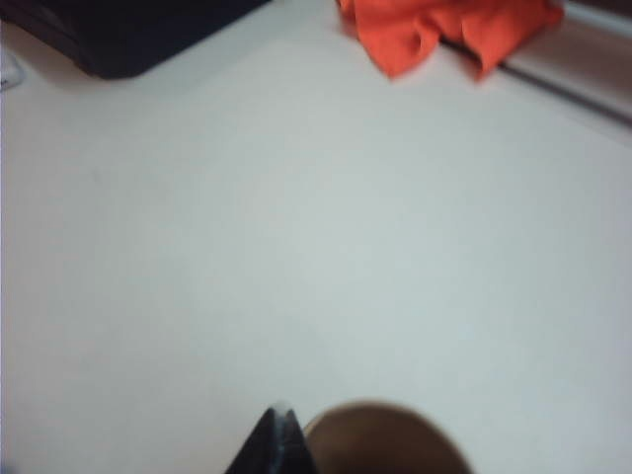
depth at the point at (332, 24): 21.8 in
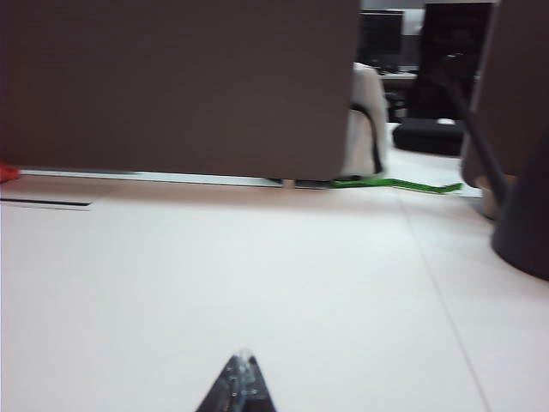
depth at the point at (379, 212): 25.2 in
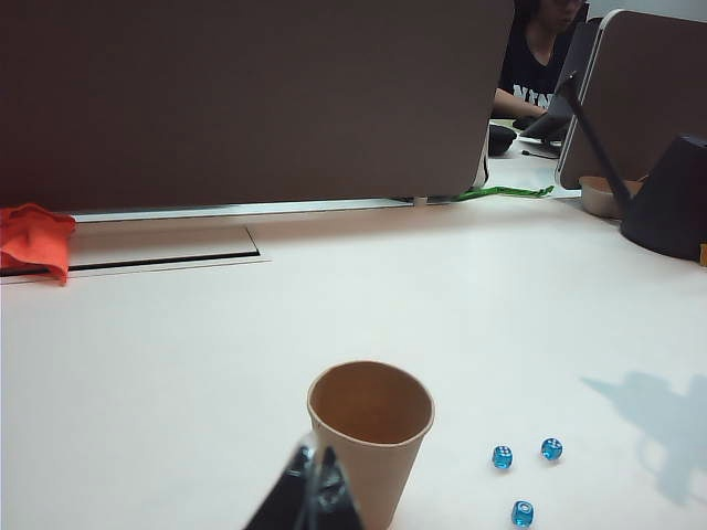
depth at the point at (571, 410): 17.8 in
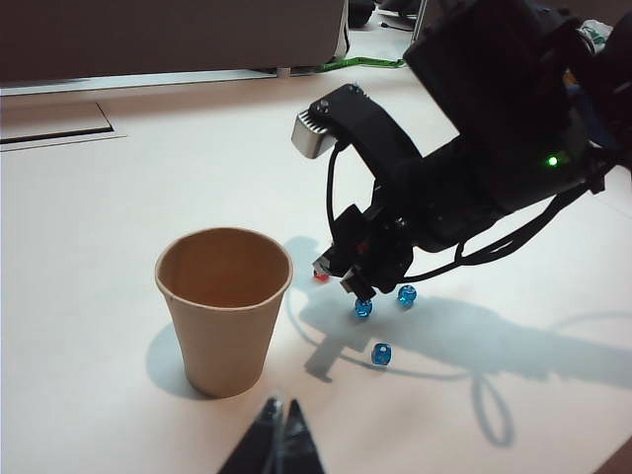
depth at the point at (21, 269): 14.1 in
